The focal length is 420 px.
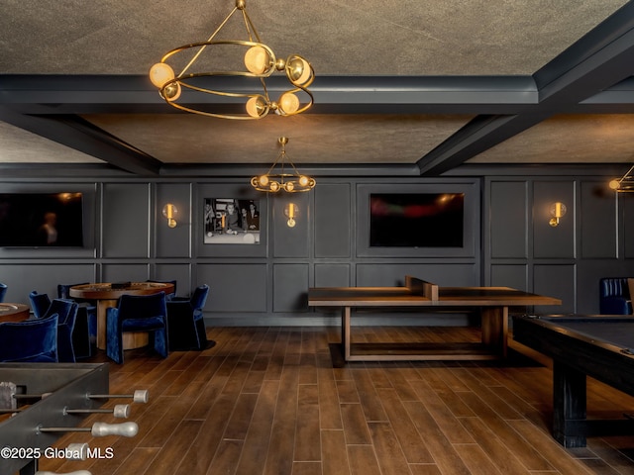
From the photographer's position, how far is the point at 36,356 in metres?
3.28

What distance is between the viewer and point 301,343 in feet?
18.4

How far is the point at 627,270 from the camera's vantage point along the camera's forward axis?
6883mm

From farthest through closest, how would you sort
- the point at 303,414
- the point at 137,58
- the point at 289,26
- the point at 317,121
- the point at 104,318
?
the point at 104,318 > the point at 317,121 > the point at 303,414 > the point at 137,58 > the point at 289,26

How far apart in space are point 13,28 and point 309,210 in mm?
4892

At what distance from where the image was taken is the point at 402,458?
2.59 m

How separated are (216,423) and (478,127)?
11.8 ft

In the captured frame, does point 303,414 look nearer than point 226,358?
Yes

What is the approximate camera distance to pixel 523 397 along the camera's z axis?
363 cm

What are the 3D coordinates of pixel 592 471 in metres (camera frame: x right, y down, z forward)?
(1.62, 1.37, 2.45)

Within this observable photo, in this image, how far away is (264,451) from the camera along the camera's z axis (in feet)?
8.78

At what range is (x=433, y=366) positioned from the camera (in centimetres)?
456

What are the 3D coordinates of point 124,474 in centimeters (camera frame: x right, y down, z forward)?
(-111, 136, 240)

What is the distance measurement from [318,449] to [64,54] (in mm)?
3019

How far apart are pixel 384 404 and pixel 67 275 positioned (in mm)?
5838

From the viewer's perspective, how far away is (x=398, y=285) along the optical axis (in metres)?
6.93

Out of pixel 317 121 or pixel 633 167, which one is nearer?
pixel 317 121

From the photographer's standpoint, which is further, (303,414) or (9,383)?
(303,414)

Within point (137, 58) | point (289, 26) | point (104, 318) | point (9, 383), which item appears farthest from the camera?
point (104, 318)

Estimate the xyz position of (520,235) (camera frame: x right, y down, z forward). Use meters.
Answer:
(3.36, -0.04, 6.91)

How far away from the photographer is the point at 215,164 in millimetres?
6641

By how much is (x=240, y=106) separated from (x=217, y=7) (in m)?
1.18

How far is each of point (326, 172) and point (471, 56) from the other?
400 centimetres
